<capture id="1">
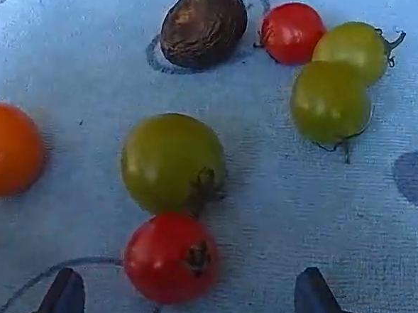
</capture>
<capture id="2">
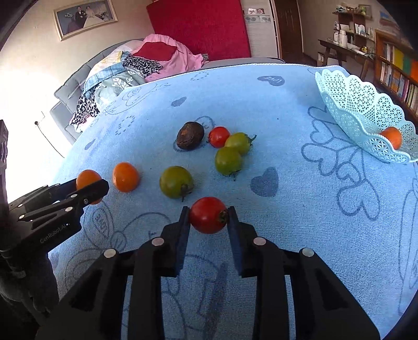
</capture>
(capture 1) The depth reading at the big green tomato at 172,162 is 5 inches.
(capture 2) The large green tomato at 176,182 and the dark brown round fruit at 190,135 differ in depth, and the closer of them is the large green tomato.
